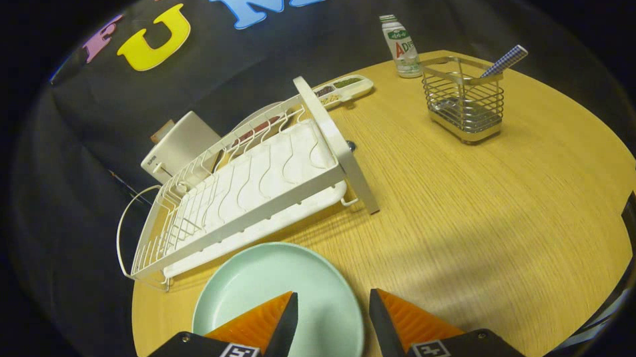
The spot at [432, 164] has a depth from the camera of 23 cm.
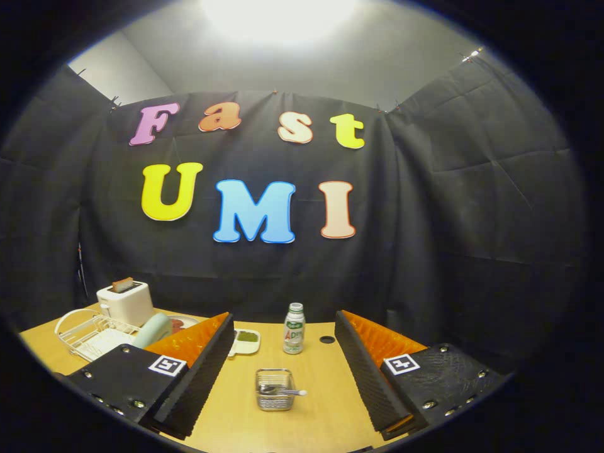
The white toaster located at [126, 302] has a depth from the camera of 43 cm.
